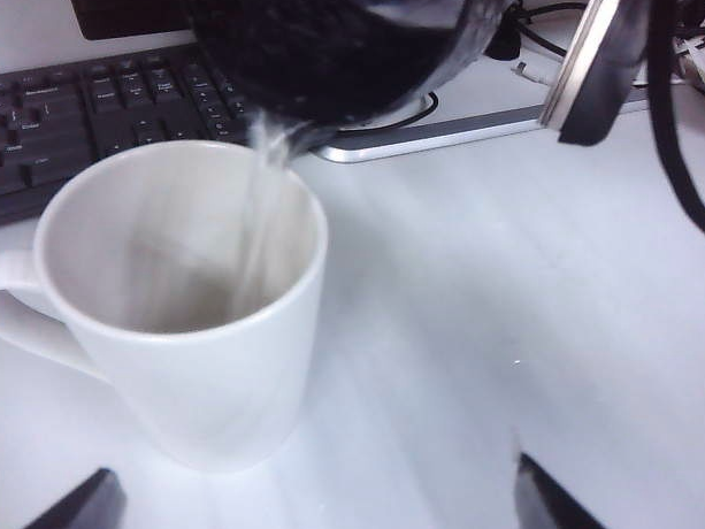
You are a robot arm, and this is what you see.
The difference in camera distance, the keyboard seen at (x=55, y=120) minus the white cup seen at (x=194, y=338), is 19.0 cm.
From pixel (x=244, y=384) to the keyboard seen at (x=55, y=120) it is 25.3 cm.
Of the pair pixel (x=244, y=384) and pixel (x=588, y=426), the one farther out is pixel (x=588, y=426).
